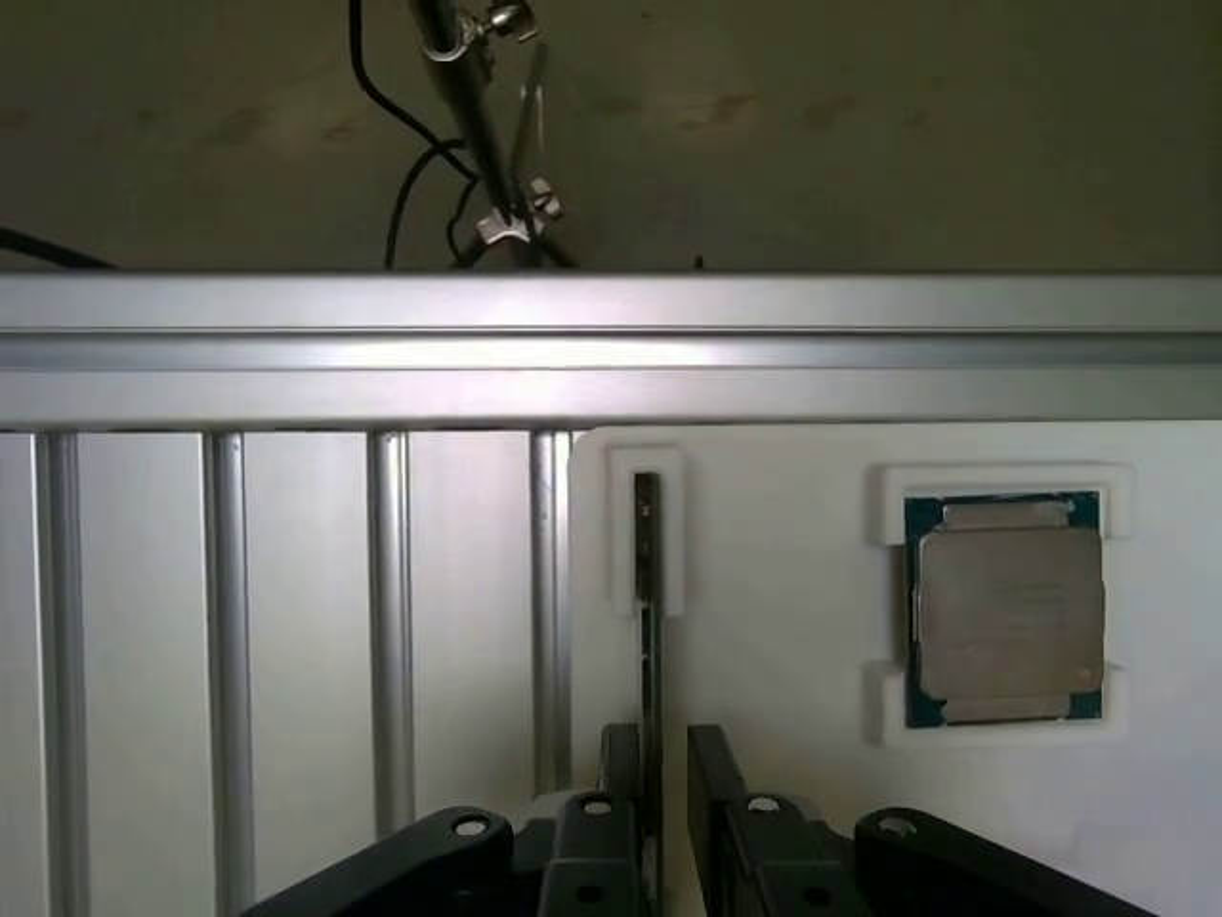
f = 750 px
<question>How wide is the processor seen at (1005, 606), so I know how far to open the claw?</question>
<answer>1.8 inches</answer>
